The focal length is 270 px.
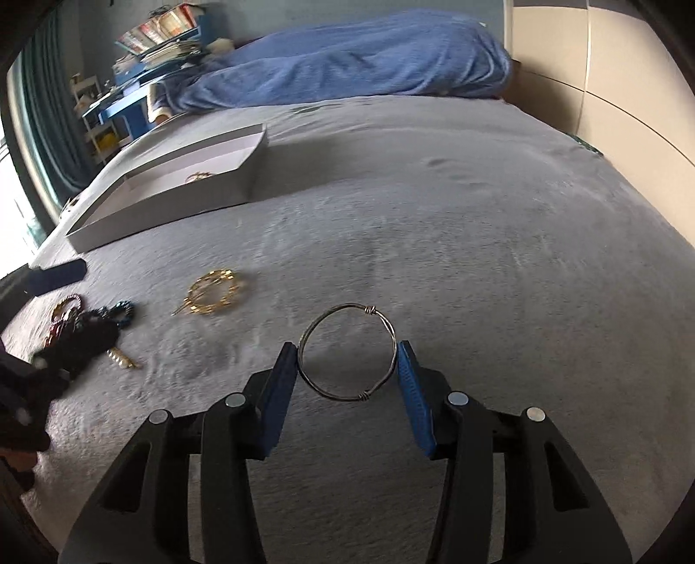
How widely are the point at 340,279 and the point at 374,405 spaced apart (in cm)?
8.0

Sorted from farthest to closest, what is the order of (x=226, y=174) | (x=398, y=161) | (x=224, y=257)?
(x=398, y=161), (x=226, y=174), (x=224, y=257)

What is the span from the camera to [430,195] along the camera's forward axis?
0.734ft

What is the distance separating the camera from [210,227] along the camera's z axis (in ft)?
0.719

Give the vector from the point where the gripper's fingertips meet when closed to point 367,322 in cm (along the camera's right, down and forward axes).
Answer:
(1.1, -1.7, 1.2)

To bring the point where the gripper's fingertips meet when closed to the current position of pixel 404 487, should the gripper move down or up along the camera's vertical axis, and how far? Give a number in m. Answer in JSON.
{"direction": "down", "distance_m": 0.045}

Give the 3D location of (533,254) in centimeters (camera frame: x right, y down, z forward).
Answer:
(14.4, -2.3, 16.7)

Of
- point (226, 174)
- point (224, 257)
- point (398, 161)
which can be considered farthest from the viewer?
point (398, 161)

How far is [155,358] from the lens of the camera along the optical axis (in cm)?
13.1

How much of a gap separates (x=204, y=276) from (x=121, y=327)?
0.083 metres

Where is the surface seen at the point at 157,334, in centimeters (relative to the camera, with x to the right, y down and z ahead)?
(-12.3, 3.3, 14.4)

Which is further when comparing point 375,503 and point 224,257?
point 224,257

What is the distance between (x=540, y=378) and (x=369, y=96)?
0.874 meters

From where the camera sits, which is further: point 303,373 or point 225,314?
point 225,314

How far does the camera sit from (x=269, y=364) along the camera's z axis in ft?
0.420

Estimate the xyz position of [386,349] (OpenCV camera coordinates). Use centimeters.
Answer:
(2.1, 3.2, 12.9)

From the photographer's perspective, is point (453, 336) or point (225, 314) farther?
point (225, 314)

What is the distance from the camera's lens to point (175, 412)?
108mm

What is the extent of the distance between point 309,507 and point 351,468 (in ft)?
0.083

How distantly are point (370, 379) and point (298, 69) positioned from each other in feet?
3.205

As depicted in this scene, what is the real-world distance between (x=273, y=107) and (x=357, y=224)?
713 mm

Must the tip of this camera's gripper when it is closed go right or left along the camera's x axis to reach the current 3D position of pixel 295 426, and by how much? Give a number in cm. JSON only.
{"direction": "left", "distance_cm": 2.3}

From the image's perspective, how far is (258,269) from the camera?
17.7 centimetres

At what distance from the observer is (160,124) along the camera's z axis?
67.9cm

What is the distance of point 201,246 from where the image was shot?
202 mm

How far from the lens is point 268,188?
0.257 m

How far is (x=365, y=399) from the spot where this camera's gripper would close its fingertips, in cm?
2.5
